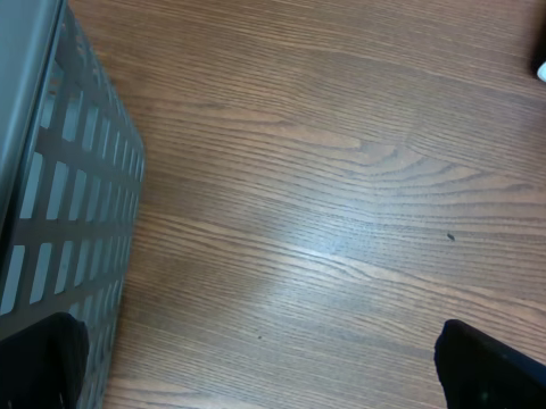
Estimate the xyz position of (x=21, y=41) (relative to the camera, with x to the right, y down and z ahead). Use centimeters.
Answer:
(-7.4, -4.8, 10.5)

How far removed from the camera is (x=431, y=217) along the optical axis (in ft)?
1.261

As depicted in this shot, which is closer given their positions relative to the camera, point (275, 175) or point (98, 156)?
point (98, 156)

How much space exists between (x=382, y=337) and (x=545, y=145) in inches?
10.46

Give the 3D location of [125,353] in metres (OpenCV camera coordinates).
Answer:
(-0.145, 0.148, 0.357)

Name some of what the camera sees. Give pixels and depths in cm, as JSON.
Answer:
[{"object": "grey basket", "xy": [29, 227], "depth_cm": 13.1}]

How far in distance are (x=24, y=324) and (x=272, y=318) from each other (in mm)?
258

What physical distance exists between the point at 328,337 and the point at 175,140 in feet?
0.826

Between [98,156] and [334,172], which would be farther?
[334,172]

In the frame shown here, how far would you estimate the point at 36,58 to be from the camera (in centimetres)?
10.8

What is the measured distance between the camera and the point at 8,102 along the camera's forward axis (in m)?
0.104

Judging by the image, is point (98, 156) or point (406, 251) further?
point (406, 251)

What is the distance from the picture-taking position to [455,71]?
1.310ft

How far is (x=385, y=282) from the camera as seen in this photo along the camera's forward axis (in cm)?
37.6

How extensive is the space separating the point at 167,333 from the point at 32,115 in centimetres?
29.8

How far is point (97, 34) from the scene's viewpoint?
0.381 m

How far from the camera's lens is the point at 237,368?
14.21 inches

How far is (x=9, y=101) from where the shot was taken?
0.104 m
